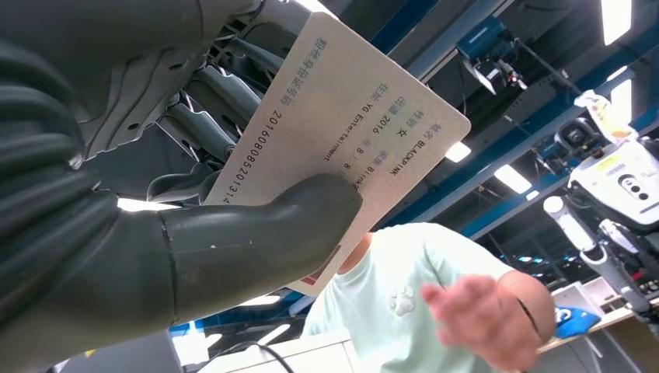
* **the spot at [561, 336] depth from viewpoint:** 203.9 cm.
